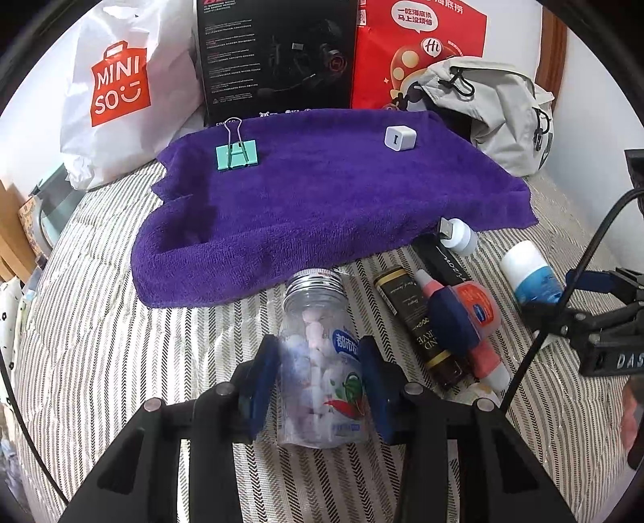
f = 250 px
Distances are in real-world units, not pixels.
From pixel (416, 96) to pixel (141, 237) it is 15.4 inches.
From pixel (251, 478) to pixel (283, 342) it is 2.8 inches.
From pixel (305, 406) to pixel (207, 241) it is 5.1 inches.
Pixel (305, 406) lies at roughly 3.2 inches from the camera.
In this image, the depth of pixel (283, 342) is roughly 4.1 inches.
Between pixel (251, 478) and pixel (266, 173), the one lying at greater depth is pixel (266, 173).
The depth at pixel (416, 96) is 10.9 inches.
